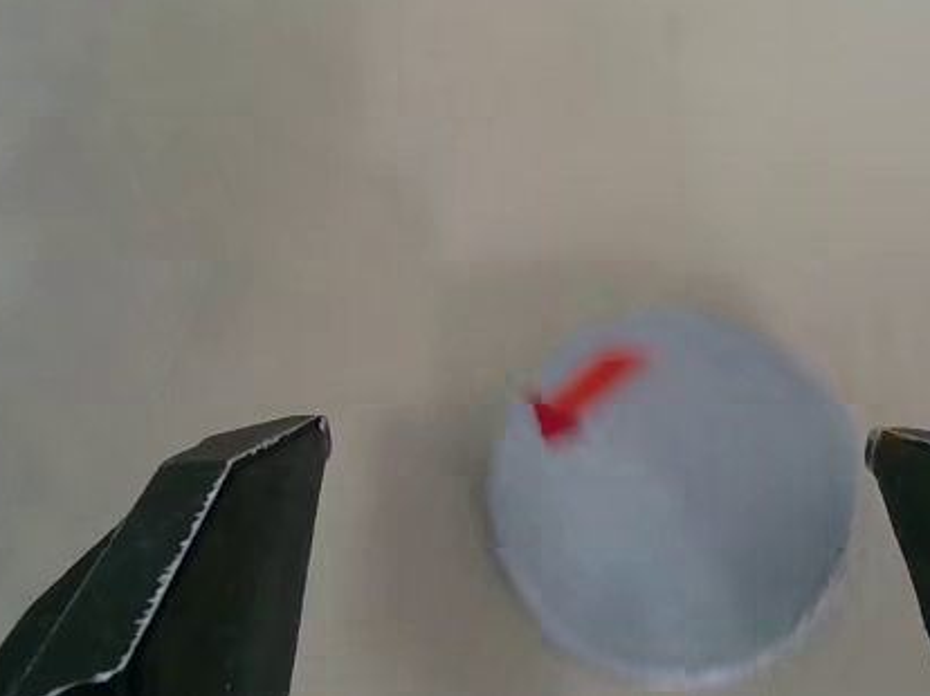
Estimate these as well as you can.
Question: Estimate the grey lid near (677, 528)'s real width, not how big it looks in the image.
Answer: 4.7 centimeters

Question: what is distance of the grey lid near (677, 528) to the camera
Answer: 11.4 centimeters

